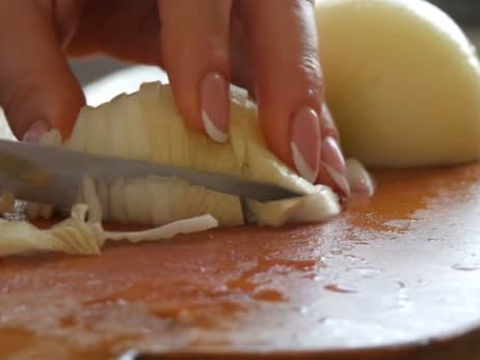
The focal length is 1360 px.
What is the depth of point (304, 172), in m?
0.321
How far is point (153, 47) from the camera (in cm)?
40.6
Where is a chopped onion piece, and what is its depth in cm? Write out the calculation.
Position in the image: (165, 230)
Edge pixels: (103, 238), (218, 222)
Size in the image = √((218 − 103)² + (238 − 222)²) = 116 px
Actual size ≈ 2.6 cm
Distance = focal length × actual size / size in the image = 1360 × 2.6 / 116 = 30.5 cm
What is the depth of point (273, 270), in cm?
28.5
